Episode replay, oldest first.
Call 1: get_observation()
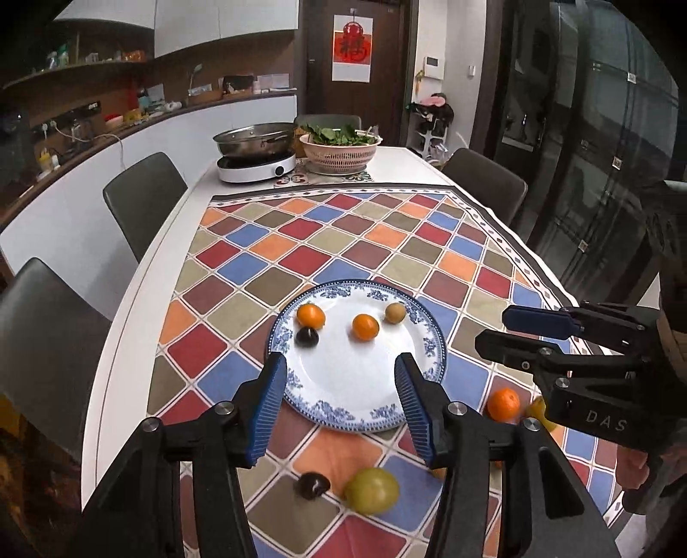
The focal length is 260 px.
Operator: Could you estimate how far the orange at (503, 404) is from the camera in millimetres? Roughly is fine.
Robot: 235 mm
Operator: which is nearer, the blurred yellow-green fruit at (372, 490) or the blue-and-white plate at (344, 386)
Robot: The blurred yellow-green fruit
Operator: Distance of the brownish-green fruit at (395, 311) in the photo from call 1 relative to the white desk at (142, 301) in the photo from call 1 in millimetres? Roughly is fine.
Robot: 416 mm
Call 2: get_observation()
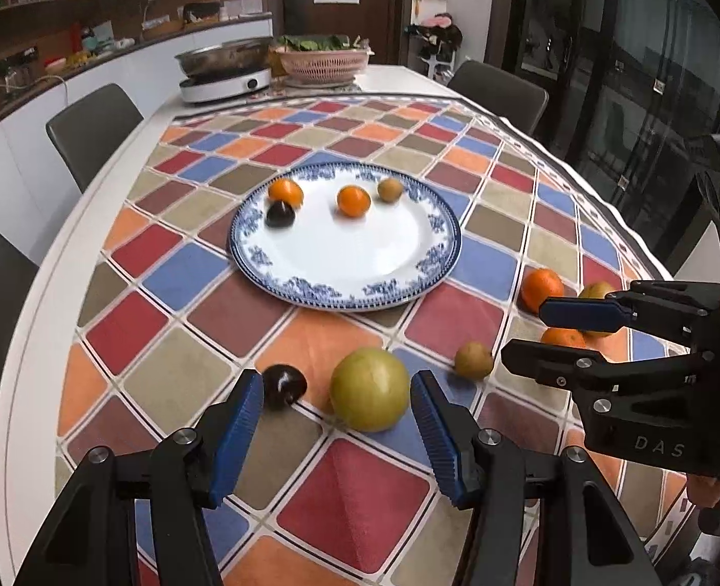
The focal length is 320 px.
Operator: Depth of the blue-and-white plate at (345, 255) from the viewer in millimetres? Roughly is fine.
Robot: 276 mm
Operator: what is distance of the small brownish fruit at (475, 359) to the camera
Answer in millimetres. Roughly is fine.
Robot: 194 mm
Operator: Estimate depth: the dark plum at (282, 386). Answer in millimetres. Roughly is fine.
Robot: 176 mm
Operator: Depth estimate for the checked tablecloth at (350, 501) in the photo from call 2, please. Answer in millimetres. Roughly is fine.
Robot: 154 mm
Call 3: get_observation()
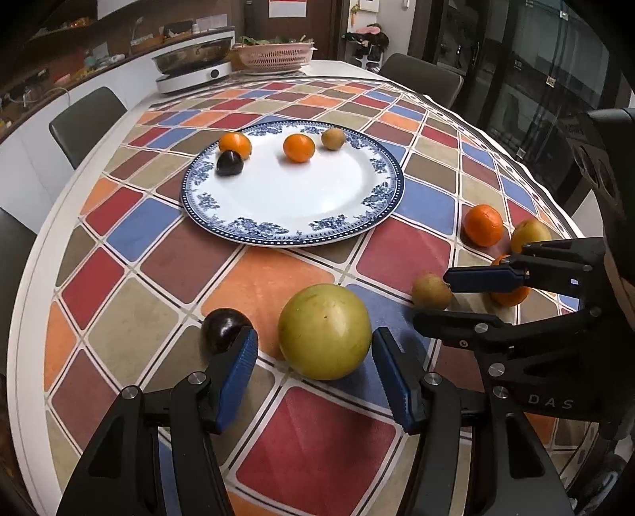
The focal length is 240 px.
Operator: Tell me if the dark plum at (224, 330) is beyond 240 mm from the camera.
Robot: No
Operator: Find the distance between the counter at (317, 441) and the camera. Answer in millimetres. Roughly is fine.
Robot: 108 mm
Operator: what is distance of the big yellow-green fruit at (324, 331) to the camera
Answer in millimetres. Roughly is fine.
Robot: 104 mm
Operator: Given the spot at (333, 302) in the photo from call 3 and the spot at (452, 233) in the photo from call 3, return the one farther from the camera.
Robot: The spot at (452, 233) in the photo from call 3
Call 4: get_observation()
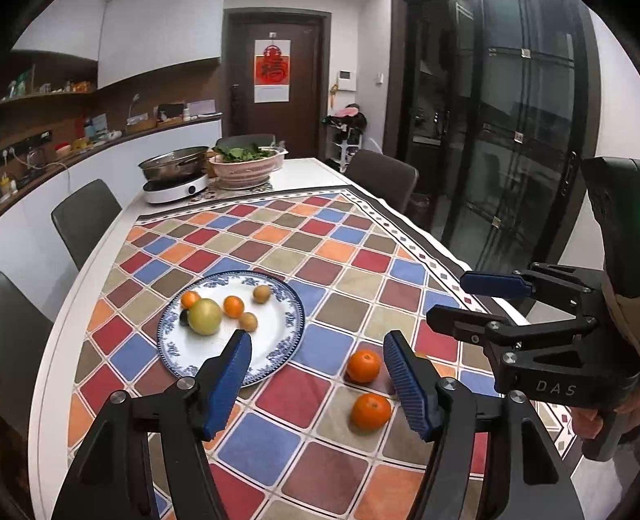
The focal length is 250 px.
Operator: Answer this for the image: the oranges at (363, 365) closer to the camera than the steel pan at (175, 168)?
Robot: Yes
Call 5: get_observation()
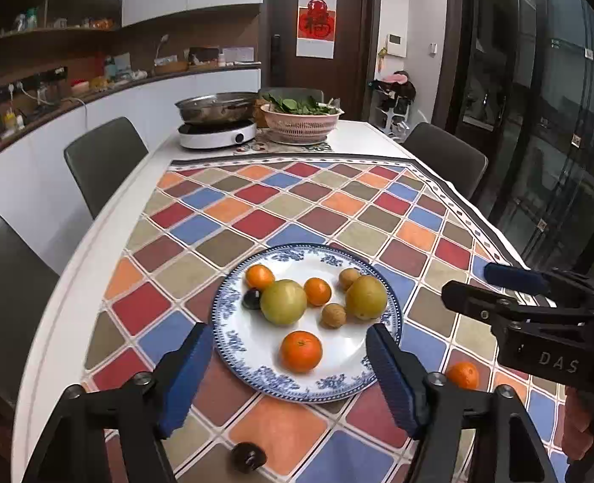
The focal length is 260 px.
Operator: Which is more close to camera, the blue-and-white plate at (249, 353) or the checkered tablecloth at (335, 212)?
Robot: The blue-and-white plate
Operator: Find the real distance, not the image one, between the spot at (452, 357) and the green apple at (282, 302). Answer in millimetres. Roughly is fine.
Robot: 217 mm
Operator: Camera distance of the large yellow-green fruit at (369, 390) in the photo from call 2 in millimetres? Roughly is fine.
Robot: 161 mm
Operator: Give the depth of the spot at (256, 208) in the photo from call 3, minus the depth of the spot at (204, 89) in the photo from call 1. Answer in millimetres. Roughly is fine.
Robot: -1158 mm
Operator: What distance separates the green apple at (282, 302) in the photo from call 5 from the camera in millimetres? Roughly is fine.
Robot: 258 mm
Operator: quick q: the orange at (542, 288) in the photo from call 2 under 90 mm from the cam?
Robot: No
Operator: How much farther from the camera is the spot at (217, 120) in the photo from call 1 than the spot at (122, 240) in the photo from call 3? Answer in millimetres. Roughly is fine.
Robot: 1231 mm
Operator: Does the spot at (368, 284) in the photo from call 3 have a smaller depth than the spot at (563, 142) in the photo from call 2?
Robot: Yes
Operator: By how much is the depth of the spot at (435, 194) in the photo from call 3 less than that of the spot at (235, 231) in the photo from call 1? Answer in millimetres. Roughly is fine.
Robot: 281 mm
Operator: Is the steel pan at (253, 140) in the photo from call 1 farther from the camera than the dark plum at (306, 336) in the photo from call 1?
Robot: Yes
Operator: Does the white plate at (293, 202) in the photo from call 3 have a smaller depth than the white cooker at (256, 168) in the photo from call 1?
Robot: Yes
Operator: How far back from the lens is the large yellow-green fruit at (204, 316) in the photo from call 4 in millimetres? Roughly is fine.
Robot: 299 mm
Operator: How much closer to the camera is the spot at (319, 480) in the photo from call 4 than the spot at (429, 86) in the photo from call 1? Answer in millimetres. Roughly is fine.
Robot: 1499 mm
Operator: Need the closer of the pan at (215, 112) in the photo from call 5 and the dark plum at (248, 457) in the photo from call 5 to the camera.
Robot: The dark plum
